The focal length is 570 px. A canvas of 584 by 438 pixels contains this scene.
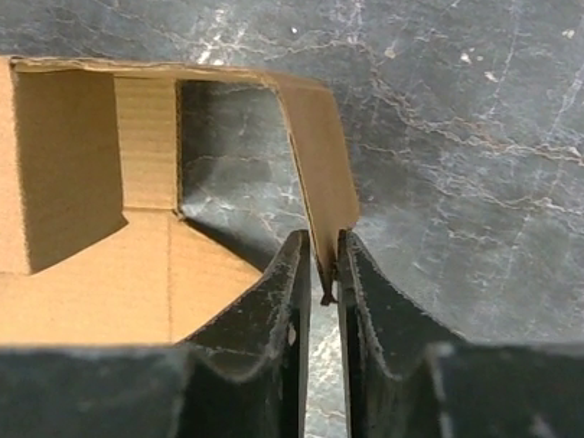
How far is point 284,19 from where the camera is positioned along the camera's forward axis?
194 mm

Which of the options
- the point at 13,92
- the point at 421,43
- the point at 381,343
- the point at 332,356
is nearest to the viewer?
the point at 381,343

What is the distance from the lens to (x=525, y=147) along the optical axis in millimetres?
188

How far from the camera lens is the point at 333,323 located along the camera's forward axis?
0.215m

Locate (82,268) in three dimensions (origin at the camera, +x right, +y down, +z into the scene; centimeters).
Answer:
(-8.0, 1.9, 22.5)

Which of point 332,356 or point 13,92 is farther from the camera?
point 332,356

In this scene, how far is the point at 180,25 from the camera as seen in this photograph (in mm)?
201

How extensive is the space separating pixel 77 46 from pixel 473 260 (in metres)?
0.165

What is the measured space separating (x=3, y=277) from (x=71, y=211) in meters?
0.108

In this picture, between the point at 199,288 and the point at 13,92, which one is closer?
the point at 13,92

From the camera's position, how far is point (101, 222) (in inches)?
6.21

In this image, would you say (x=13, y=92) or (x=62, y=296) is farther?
(x=62, y=296)

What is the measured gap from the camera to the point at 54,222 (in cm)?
13.9

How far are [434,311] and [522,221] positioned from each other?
0.046 m

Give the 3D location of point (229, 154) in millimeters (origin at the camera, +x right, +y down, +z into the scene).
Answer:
(-22, -24, 208)

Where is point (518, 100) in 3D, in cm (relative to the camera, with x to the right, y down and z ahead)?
(7.7, -4.0, 18.5)

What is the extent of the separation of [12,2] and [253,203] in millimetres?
118

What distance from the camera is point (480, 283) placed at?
7.91 inches

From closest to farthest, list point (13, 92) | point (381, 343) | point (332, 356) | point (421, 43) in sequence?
1. point (381, 343)
2. point (13, 92)
3. point (421, 43)
4. point (332, 356)

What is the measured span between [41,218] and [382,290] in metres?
0.083

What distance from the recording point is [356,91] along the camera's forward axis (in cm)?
19.4

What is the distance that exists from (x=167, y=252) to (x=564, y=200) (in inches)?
5.71

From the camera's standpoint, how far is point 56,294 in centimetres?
23.0
